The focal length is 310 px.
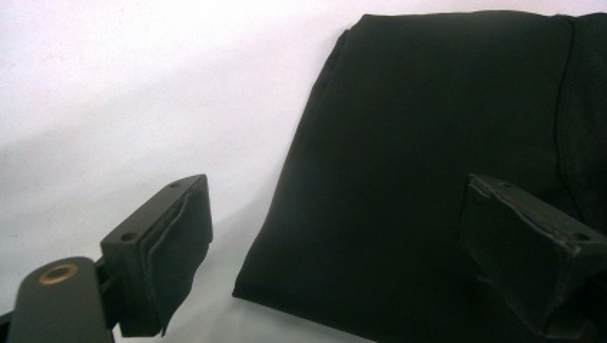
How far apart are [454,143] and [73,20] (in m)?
0.193

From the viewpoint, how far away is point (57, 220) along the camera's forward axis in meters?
0.114

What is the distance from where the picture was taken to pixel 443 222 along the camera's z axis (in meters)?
0.116

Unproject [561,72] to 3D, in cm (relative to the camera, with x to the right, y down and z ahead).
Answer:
(14.5, -5.6, 17.3)

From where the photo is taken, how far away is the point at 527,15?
18.5 cm

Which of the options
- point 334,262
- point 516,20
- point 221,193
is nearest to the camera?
point 334,262

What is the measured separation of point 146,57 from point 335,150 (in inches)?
4.02

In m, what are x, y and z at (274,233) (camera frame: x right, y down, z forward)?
(-0.011, 0.024, 0.119)

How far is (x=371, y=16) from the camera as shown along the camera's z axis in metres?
0.176

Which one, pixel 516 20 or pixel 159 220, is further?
pixel 516 20

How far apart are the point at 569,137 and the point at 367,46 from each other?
0.369 feet

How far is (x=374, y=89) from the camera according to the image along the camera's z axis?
149mm

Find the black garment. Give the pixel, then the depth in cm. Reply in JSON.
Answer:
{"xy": [430, 143], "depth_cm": 13.8}

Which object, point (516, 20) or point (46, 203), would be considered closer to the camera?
point (46, 203)

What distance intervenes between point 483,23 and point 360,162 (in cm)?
12.6

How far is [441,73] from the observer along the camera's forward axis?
16.2 centimetres

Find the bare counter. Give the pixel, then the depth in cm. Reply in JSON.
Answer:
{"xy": [143, 107], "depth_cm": 13.7}

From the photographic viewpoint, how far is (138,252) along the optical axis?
62 millimetres

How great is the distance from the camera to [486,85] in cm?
16.4
